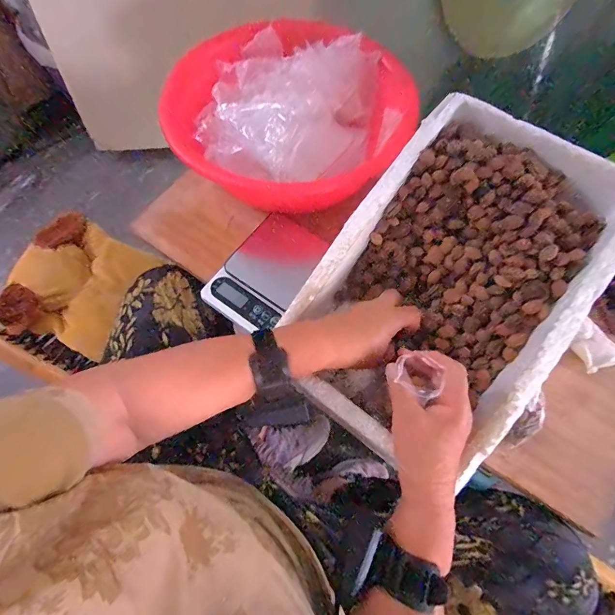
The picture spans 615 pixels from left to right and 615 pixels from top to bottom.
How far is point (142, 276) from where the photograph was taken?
53.9 cm

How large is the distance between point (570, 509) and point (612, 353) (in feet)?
0.676

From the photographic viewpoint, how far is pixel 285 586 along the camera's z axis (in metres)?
0.279

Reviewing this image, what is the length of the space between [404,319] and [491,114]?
27.4 centimetres

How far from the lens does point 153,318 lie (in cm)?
49.6

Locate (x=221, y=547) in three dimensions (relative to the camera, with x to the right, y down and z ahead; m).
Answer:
(-0.068, 0.188, 0.276)

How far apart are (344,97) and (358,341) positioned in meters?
0.428

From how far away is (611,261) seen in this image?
0.376 m

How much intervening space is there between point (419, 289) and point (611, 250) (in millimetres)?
201

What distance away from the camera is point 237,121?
1.700 ft

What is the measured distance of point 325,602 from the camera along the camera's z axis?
323 millimetres

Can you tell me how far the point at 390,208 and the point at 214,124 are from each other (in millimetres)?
292

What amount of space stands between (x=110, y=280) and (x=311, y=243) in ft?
1.191

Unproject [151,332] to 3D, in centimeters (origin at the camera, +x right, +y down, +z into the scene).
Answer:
(-21.7, 3.5, 49.1)

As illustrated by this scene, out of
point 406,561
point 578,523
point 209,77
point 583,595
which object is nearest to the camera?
point 406,561

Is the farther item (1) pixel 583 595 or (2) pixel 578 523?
(2) pixel 578 523

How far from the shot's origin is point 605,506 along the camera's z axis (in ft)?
1.404

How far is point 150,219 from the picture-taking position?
0.597m

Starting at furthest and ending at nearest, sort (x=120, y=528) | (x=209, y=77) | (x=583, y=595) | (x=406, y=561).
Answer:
(x=209, y=77) → (x=583, y=595) → (x=406, y=561) → (x=120, y=528)

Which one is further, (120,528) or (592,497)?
(592,497)

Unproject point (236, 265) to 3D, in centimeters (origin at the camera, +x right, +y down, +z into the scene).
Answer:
(-10.4, -6.1, 51.6)

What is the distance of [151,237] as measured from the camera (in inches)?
23.37

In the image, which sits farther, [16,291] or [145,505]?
[16,291]
